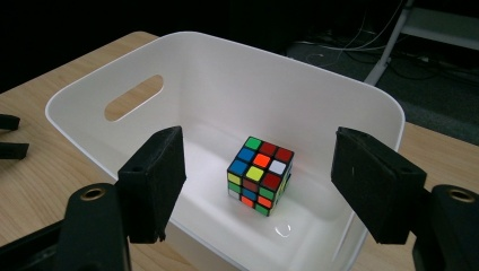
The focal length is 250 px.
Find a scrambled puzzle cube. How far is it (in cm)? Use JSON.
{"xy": [258, 171], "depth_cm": 25.7}
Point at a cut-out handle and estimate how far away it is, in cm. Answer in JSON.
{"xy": [129, 101], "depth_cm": 44.1}
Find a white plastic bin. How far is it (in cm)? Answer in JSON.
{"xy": [240, 93], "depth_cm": 30.4}
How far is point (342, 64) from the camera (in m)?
1.688
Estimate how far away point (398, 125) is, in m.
0.182
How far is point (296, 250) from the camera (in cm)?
26.2
